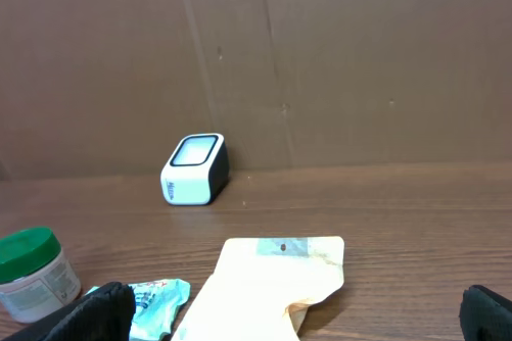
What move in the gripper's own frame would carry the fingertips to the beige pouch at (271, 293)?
Shift 3.3 cm to the left, 16.6 cm down and 17.8 cm forward.

